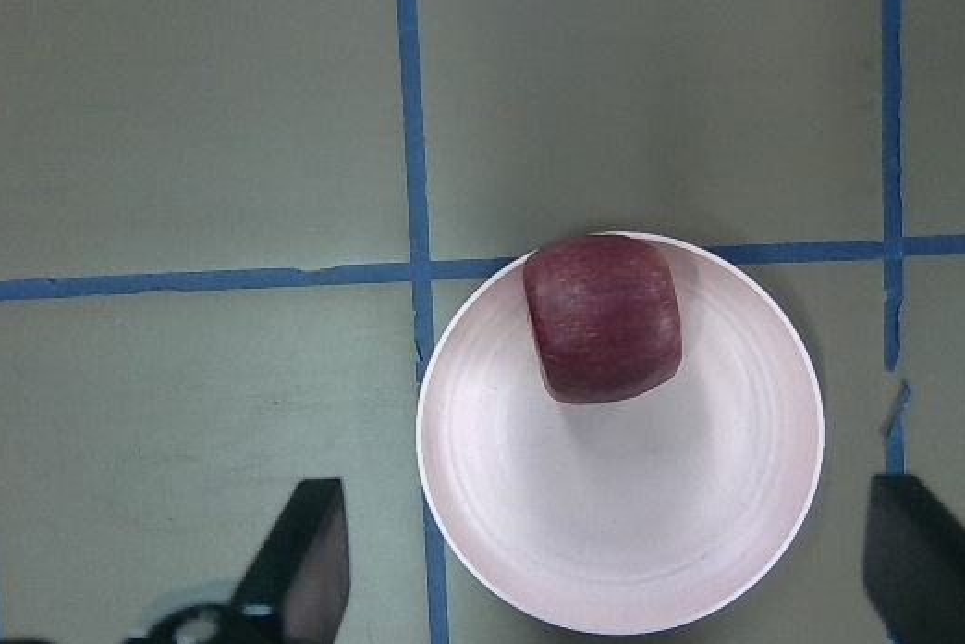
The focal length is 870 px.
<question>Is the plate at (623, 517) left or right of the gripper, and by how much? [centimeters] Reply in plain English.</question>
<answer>For the fingers to line up with the plate, the hand should shift 2.5 cm right.</answer>
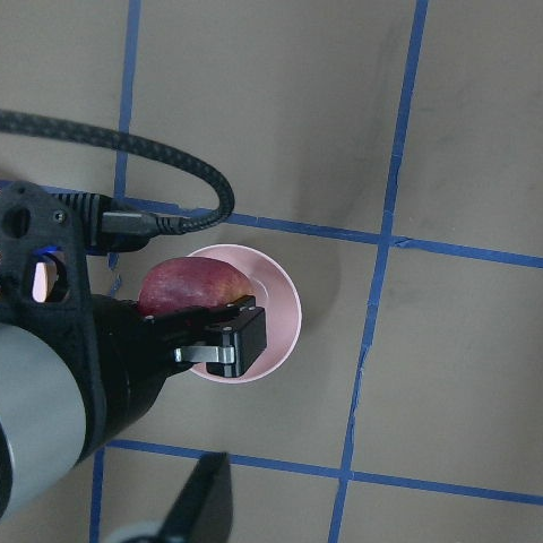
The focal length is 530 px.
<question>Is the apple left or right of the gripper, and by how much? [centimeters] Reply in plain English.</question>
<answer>For the fingers to line up with the apple, the hand should shift 12.1 cm left.</answer>
